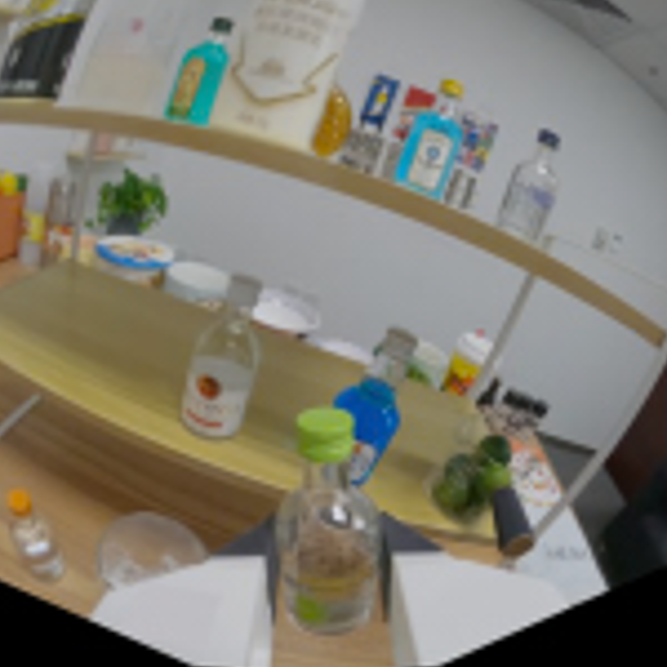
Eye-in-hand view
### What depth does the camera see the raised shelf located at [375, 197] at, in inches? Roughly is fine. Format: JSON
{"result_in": 6}

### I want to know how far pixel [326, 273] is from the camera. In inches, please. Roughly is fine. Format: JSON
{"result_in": 80}

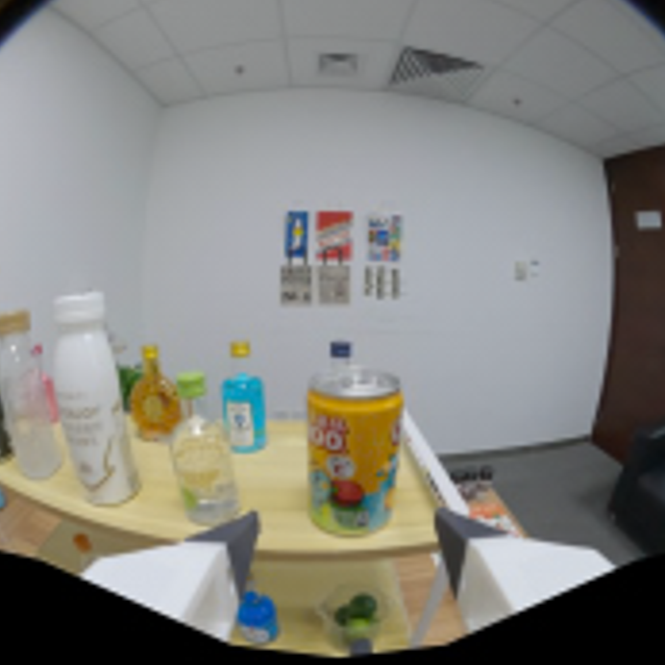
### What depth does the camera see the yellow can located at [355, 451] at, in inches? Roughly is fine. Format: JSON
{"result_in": 7}

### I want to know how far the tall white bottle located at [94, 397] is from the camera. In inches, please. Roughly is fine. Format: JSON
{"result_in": 7}

